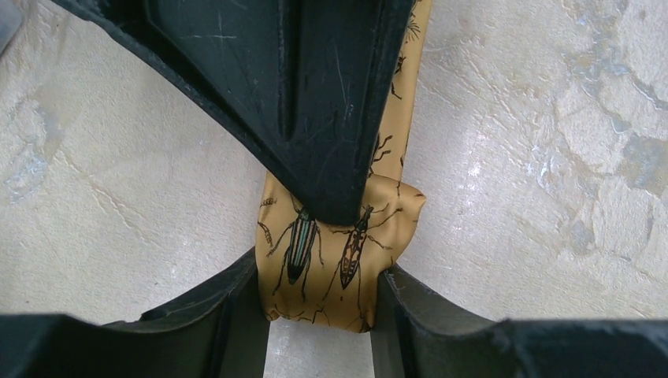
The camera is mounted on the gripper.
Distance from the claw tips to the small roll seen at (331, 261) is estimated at 3.9 centimeters.
